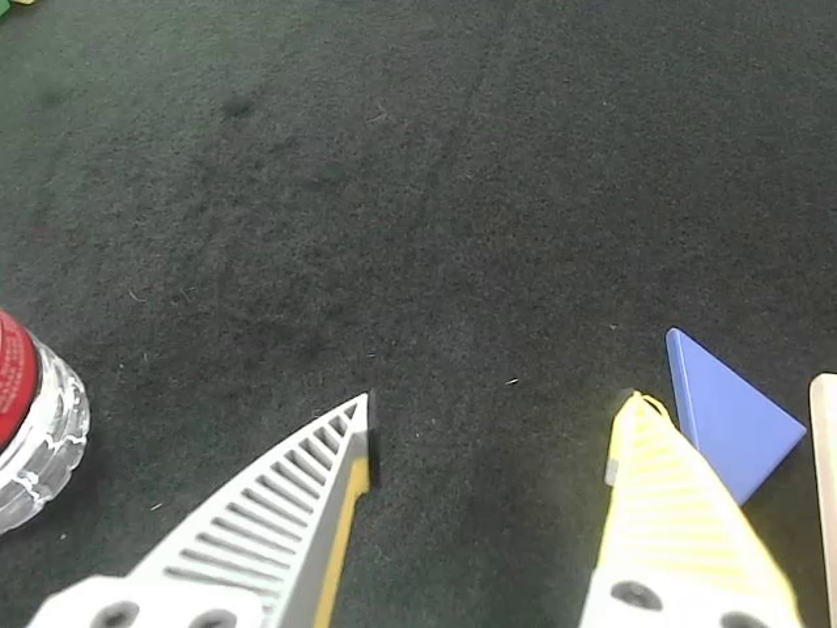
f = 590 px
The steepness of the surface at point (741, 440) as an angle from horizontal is 1 degree.
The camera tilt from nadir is 33 degrees.
